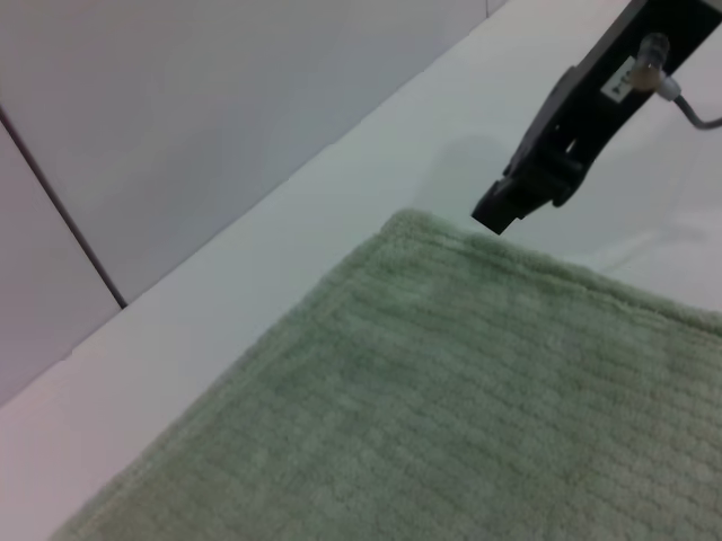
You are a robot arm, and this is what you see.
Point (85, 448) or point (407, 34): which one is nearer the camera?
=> Point (85, 448).
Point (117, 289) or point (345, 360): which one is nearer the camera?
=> Point (345, 360).
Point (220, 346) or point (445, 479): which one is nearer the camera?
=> Point (445, 479).
